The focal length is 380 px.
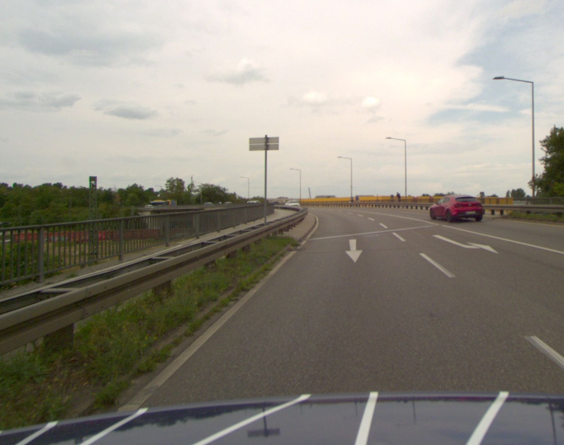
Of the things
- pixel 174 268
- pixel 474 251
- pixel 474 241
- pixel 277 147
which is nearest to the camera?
pixel 174 268

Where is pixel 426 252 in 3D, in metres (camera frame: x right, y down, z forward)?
(3.39, 0.71, 8.54)

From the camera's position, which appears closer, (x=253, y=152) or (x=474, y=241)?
(x=474, y=241)

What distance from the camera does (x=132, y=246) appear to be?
10865 millimetres

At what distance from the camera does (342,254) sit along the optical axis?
439 inches

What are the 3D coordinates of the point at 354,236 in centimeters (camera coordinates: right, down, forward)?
(304, 60, 1544)

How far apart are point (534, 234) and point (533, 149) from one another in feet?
47.0

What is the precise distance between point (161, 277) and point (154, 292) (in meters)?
0.19

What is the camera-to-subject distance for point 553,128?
21.4m

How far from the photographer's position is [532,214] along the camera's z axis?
15.4 meters

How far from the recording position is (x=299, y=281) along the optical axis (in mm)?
8009

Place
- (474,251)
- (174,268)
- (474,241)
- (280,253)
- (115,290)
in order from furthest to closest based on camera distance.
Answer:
1. (280,253)
2. (474,241)
3. (474,251)
4. (174,268)
5. (115,290)

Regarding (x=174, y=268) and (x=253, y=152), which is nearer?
(x=174, y=268)

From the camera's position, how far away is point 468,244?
9.09 m

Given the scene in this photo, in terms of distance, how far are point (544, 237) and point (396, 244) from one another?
13.9 feet

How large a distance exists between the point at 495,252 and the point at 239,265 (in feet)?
18.9

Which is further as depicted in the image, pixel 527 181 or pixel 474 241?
pixel 527 181

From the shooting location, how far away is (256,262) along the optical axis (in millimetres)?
9718

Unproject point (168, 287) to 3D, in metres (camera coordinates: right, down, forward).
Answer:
(-1.47, 0.88, 5.96)

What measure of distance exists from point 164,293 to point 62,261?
3.37 metres

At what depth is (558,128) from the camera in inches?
831

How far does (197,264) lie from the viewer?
22.5ft

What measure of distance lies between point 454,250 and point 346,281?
119 inches
